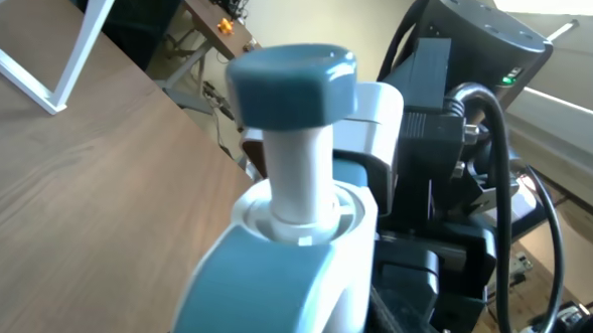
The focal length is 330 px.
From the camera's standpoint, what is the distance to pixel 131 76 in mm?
770

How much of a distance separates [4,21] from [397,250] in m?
0.716

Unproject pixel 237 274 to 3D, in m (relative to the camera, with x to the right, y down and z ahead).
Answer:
(-0.010, 0.018, 0.053)

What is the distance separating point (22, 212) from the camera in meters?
0.365

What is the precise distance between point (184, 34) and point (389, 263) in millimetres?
2866

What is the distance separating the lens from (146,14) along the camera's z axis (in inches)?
44.94

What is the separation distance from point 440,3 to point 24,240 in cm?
44.2

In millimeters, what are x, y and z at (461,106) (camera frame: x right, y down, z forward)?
(65, -24, 128)

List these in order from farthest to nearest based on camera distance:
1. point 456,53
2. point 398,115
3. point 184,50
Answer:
point 184,50
point 456,53
point 398,115

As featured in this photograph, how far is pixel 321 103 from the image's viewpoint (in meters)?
0.050

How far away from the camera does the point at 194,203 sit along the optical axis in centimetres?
66.3

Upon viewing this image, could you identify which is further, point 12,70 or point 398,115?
point 12,70

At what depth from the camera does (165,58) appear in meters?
2.583

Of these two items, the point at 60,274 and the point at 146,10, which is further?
the point at 146,10

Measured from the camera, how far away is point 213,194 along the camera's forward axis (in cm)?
75.3

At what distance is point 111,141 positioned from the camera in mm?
568

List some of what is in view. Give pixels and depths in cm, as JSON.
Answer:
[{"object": "plunger", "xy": [291, 80], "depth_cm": 4.9}]

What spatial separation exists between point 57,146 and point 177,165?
0.255 meters
